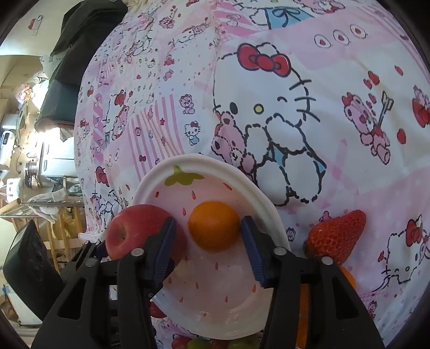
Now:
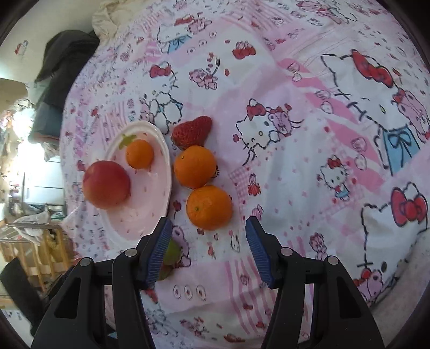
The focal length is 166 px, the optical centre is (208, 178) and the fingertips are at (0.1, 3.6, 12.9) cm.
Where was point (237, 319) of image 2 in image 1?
out of view
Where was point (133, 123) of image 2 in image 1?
[201, 155]
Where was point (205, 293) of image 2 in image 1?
out of view
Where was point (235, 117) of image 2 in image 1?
[393, 226]
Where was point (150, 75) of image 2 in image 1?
[241, 63]
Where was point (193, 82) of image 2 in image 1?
[352, 126]
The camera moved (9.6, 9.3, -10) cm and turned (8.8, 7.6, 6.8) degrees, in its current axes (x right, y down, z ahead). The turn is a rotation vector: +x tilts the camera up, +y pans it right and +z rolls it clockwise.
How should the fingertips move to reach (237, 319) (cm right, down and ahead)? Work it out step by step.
In image 1: out of view, so can't triangulate
Estimated depth ≈ 12.3 cm
Right of the camera ≈ 3.0 cm
Down from the camera ≈ 14.5 cm
Offset = (right, down, depth) − fingertips = (3.0, 14.5, 12.3) − (0.1, 3.6, 12.9) = (2.9, 10.9, -0.6) cm
Between the fingers? no
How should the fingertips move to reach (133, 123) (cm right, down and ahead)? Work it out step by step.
In image 1: (201, 155)
Lens distortion: too large to triangulate
Estimated depth ≈ 23.4 cm
Right of the camera ≈ -11.8 cm
Down from the camera ≈ -8.8 cm
Offset = (right, down, depth) − fingertips = (-11.8, -8.8, 23.4) − (0.1, 3.6, 12.9) = (-11.9, -12.4, 10.5) cm
Between the fingers? no
